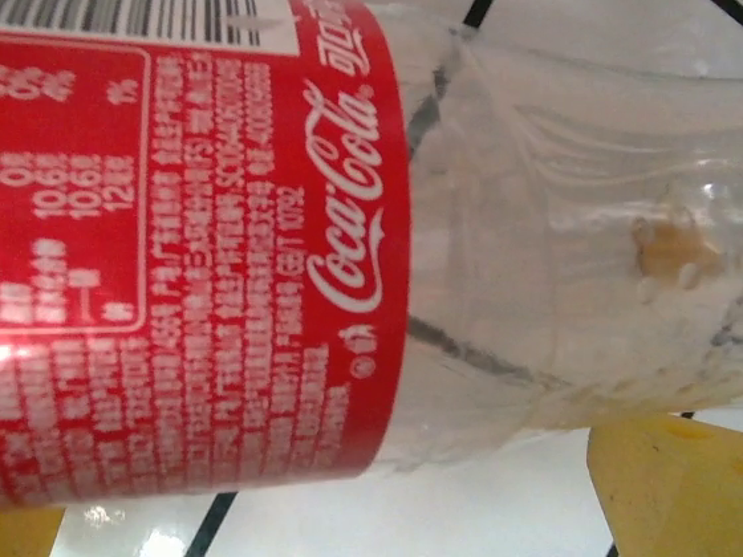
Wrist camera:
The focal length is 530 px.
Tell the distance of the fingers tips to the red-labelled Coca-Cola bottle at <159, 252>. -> I'd put it at 6.3 centimeters.
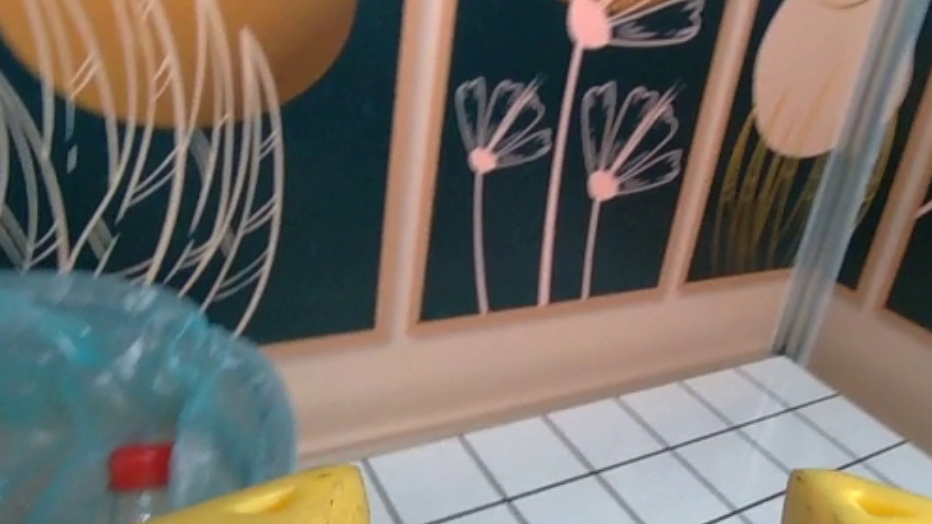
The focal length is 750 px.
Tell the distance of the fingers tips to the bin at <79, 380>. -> I'd put it at 32.7 centimeters.
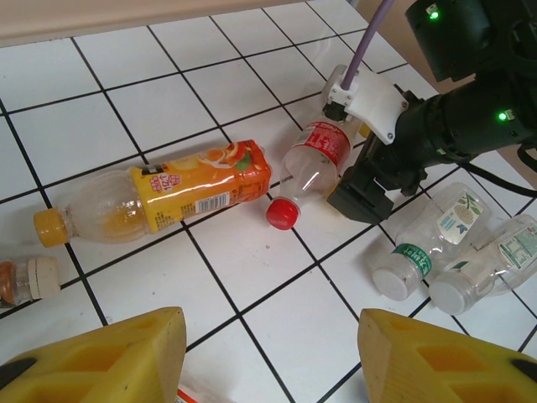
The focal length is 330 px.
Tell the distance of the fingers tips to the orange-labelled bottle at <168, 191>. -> I'd put it at 20.9 centimeters.
